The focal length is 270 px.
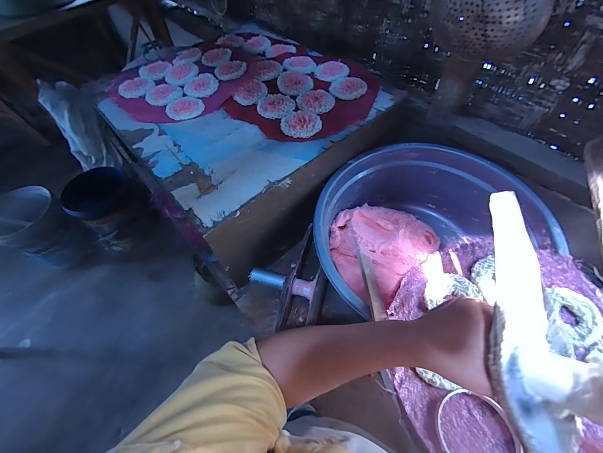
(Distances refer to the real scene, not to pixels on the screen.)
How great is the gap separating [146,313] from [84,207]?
2.051 ft

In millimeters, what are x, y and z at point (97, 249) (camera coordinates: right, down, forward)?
(-1111, 124, 1489)

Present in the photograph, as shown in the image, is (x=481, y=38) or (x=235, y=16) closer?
(x=481, y=38)

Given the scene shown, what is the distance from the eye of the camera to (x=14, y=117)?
1.82 metres

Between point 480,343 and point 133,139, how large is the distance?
646mm

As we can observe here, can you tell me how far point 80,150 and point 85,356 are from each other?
107.9 cm

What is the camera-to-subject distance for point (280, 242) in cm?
61.5

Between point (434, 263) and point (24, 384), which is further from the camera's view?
point (24, 384)

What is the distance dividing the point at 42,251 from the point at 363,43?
1.75 meters

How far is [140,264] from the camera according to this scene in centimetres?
152.0

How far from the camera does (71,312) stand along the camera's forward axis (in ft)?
4.73

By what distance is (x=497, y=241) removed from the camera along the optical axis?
222mm

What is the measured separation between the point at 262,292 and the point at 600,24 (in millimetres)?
787

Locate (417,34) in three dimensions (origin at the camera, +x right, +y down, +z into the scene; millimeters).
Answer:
(291, -482, 689)

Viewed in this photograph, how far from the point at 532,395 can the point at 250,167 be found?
46.2cm

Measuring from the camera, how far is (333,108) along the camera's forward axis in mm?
579

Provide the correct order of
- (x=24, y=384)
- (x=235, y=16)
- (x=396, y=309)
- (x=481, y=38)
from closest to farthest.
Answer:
(x=396, y=309) < (x=481, y=38) < (x=235, y=16) < (x=24, y=384)

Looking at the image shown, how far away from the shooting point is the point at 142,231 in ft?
4.88

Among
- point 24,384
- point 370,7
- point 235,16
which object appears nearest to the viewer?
point 370,7

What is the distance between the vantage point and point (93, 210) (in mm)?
1307

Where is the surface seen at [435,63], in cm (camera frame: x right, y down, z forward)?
(34.7, -42.1, 70.9)

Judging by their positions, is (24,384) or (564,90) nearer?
(564,90)

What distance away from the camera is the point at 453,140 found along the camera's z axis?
717 millimetres
